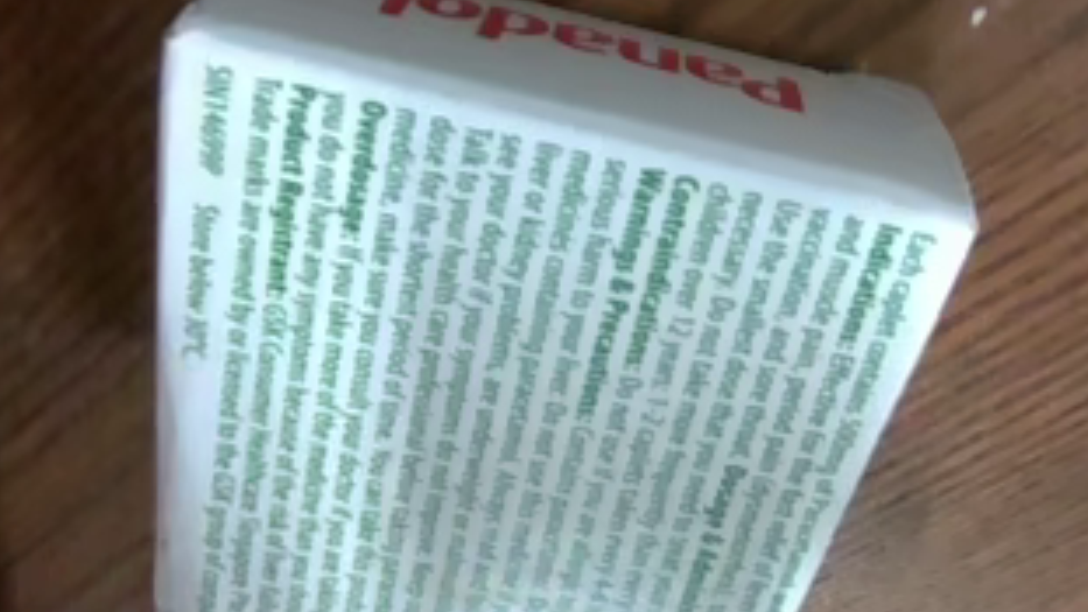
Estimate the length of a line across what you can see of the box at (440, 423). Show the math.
Physical size ~ 5.0 cm
Endpoints: (157, 418), (878, 431)
Size in pixels = sqrt((878 - 157)**2 + (431 - 418)**2) = 721 px
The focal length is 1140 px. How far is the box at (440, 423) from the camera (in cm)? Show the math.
Depth = focal length * physical size / size in pixels = 1140 * 5.0 / 721 = 7.9 cm
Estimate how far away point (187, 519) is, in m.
0.083
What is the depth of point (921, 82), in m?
0.093
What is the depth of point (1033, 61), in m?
0.091
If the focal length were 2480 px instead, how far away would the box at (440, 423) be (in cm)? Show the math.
Depth = focal length * physical size / size in pixels = 2480 * 5.0 / 721 = 17.2 cm
